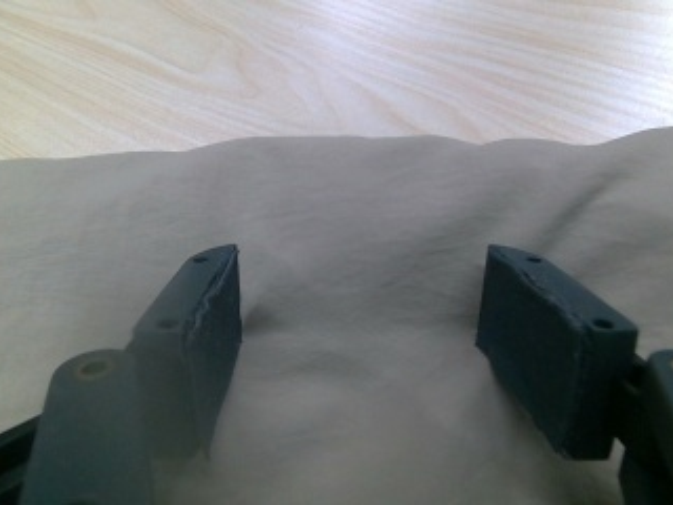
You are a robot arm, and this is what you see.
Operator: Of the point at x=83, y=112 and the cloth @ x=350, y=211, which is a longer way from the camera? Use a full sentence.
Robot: Comparing how far the point at x=83, y=112 and the cloth @ x=350, y=211 are from the camera, the farther is the point at x=83, y=112.
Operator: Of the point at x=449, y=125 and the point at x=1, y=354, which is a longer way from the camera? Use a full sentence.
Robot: Comparing how far the point at x=449, y=125 and the point at x=1, y=354 are from the camera, the farther is the point at x=449, y=125.
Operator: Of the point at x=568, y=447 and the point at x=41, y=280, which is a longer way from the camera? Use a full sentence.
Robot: Comparing how far the point at x=568, y=447 and the point at x=41, y=280 are from the camera, the farther is the point at x=41, y=280.
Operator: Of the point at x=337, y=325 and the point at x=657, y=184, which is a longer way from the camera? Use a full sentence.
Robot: Comparing how far the point at x=337, y=325 and the point at x=657, y=184 are from the camera, the farther is the point at x=657, y=184.
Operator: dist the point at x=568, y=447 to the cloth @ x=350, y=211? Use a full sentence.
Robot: Taking depth into account, the point at x=568, y=447 and the cloth @ x=350, y=211 are 93 mm apart.
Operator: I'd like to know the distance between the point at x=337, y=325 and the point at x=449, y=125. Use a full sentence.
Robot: The 3D distance between the point at x=337, y=325 and the point at x=449, y=125 comes to 98 mm.
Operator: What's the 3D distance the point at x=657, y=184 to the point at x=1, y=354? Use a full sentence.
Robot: Between the point at x=657, y=184 and the point at x=1, y=354, the distance is 196 mm.
